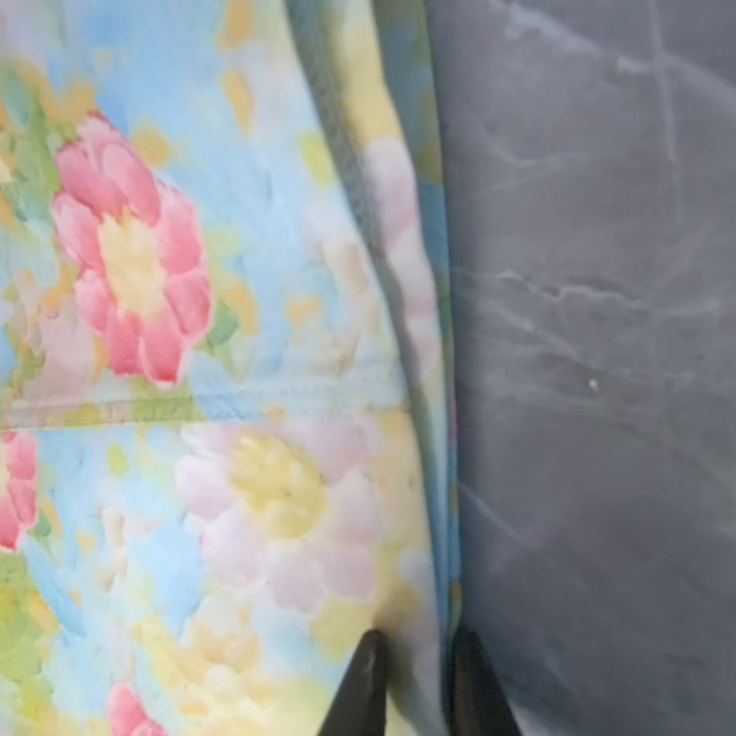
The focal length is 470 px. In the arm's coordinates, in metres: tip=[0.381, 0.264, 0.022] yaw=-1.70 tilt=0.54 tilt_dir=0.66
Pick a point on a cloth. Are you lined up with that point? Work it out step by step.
Cloth: at (90, 344)
Where the gripper would land: (412, 653)
Offset right in the picture ~ -0.077 m
Offset up in the picture ~ 0.058 m
Picture right, in the arm's axes = (cos(yaw), sin(yaw)) = (cos(-1.70), sin(-1.70)) = (-0.129, -0.992)
Picture up, in the arm's axes = (-sin(yaw), cos(yaw)) = (0.992, -0.129)
Move = offset right * picture right + offset up * picture up = -0.077 * (-0.129, -0.992) + 0.058 * (0.992, -0.129) = (0.067, 0.069) m
Goal = tip + move = (0.381, 0.264) + (0.067, 0.069) = (0.448, 0.333) m
Length of the move = sqrt(0.067**2 + 0.069**2) = 0.096 m
Lined up (within 0.02 m)? 0.096 >= 0.02, so no
